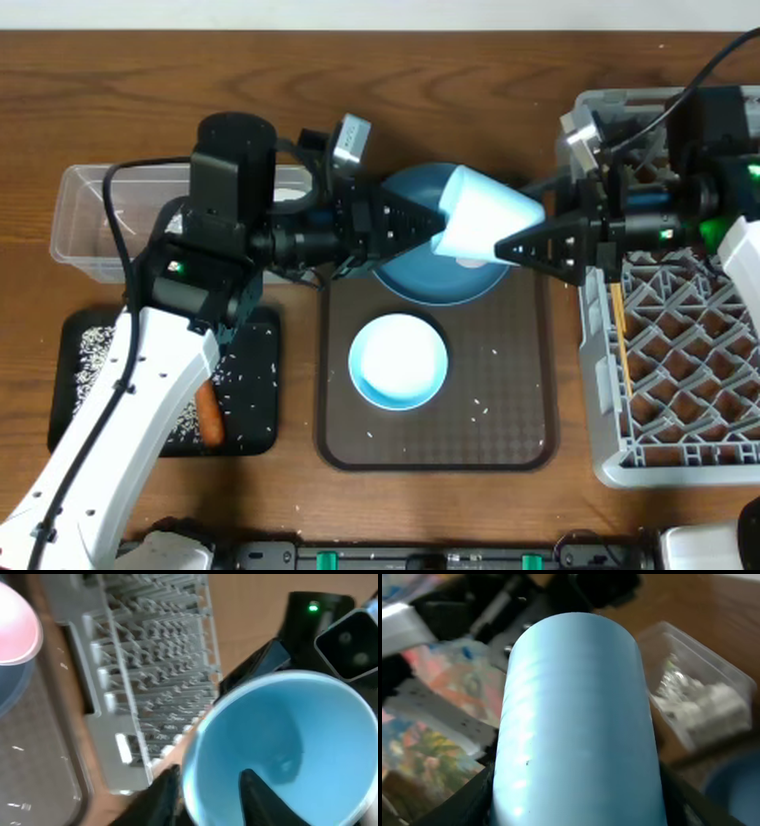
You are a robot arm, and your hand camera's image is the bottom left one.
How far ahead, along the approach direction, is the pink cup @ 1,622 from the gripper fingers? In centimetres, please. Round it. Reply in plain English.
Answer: For the fingertips to be even with the pink cup @ 1,622, the arm must advance 15 cm.
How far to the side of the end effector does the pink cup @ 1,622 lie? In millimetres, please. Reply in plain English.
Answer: Measured sideways from the fingers, the position of the pink cup @ 1,622 is 194 mm left.
